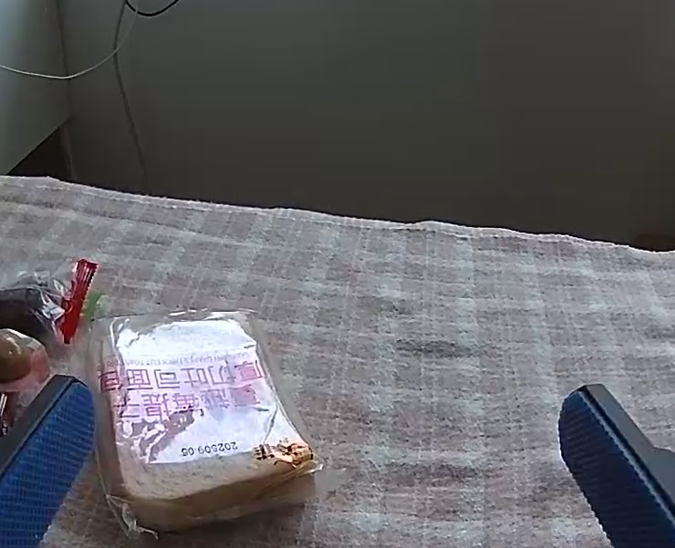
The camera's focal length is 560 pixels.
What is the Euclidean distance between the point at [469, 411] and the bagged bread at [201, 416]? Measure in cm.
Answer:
Roughly 13.6 cm
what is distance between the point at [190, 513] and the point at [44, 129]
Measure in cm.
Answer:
Roughly 74.9 cm
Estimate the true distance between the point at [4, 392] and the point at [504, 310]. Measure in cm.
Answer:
Roughly 29.1 cm
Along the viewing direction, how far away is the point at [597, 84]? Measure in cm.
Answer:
Roughly 69.5 cm
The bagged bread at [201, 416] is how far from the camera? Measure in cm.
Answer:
Roughly 22.5 cm
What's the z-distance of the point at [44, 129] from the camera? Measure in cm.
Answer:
Roughly 76.0 cm
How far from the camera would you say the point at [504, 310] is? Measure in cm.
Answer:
Roughly 34.1 cm
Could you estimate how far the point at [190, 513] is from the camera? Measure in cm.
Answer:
Roughly 20.3 cm
